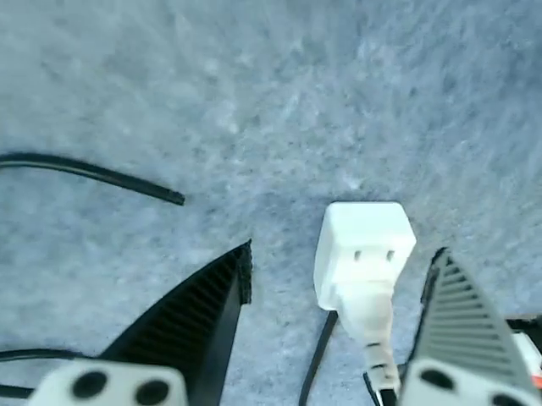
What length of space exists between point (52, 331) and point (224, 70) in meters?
0.146

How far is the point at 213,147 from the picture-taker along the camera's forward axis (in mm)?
124

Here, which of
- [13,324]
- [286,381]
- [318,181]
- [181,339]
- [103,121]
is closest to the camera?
[181,339]

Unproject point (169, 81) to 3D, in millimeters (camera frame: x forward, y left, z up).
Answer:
(109, 29, 35)

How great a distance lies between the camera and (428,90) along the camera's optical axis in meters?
0.120

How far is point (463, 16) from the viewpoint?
4.22 inches

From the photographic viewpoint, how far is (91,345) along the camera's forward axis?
0.615 feet

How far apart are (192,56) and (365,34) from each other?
1.90 inches

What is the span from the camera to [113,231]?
14.1 centimetres

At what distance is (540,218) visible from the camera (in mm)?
167

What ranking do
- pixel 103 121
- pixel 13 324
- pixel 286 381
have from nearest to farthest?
pixel 103 121 → pixel 13 324 → pixel 286 381

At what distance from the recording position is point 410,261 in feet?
0.578

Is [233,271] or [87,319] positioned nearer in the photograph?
[233,271]

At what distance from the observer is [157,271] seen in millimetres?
158

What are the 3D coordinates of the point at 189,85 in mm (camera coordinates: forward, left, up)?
(110, 23, 34)

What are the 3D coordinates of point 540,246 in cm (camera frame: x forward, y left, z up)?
(18.0, -12.7, -2.0)

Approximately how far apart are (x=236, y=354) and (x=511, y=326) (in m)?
0.163

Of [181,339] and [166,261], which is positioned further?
[166,261]

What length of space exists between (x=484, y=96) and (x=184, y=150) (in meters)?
0.099

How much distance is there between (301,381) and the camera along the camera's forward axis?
241 mm

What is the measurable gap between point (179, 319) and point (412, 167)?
9.6 cm

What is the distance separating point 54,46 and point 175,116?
3.5 cm
